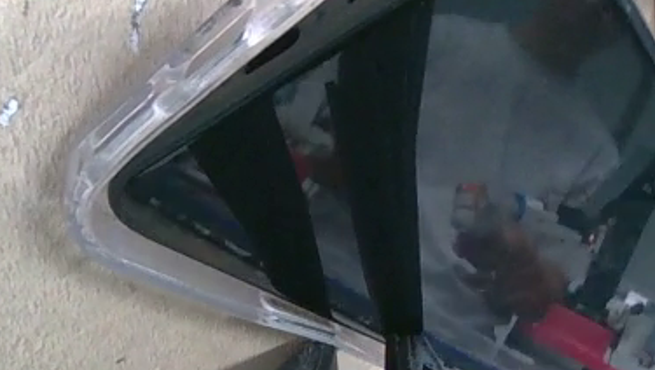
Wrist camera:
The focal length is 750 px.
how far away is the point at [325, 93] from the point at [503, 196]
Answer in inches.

1.3in

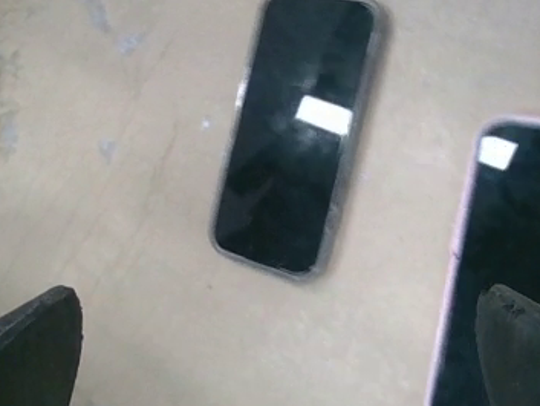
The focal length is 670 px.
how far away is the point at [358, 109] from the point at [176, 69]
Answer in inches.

5.2in

